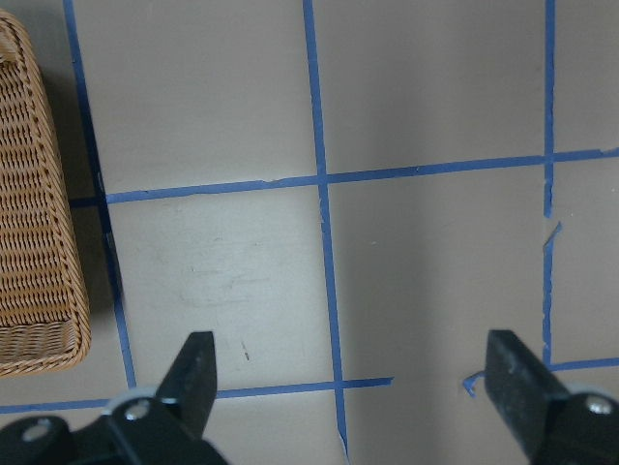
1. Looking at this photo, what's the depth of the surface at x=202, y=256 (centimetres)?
I'd estimate 49.9 centimetres.
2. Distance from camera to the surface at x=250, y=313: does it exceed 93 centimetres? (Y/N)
N
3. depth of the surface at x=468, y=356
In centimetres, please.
I'd estimate 51.9 centimetres.
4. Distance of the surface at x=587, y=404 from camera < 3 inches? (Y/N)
N
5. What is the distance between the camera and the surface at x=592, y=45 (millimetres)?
Around 455 millimetres.
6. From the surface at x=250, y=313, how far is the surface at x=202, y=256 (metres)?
About 0.084 metres apart.
